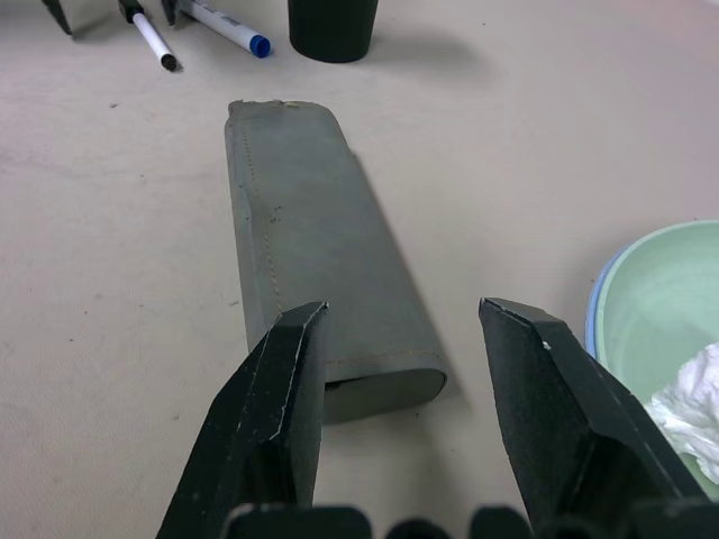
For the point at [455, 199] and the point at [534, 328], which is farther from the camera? the point at [455, 199]
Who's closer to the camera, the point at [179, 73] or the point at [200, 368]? the point at [200, 368]
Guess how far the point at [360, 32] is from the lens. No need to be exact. roughly 294 millimetres
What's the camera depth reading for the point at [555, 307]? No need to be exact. roughly 189 millimetres
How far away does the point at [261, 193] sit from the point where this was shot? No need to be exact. roughly 179 millimetres
